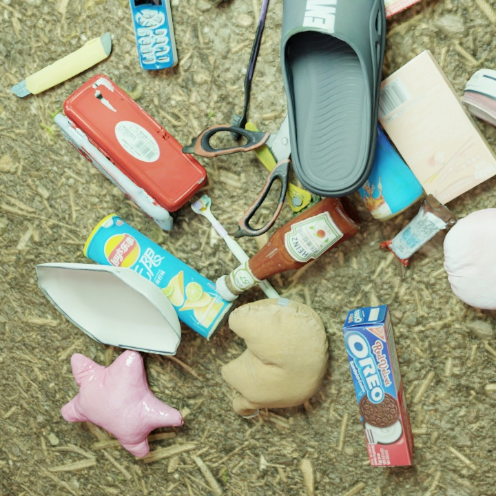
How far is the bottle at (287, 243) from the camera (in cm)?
79.5
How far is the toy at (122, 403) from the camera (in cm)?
95.6
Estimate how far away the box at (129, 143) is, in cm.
83.7
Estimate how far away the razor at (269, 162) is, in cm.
78.8
